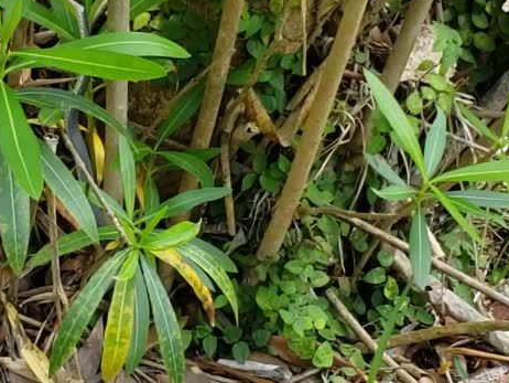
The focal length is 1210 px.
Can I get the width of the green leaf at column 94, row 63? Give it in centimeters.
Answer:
2.3cm.
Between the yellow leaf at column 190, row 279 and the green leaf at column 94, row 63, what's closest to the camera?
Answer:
The green leaf.
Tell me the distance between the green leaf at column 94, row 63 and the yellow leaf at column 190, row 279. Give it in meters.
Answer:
0.299m.
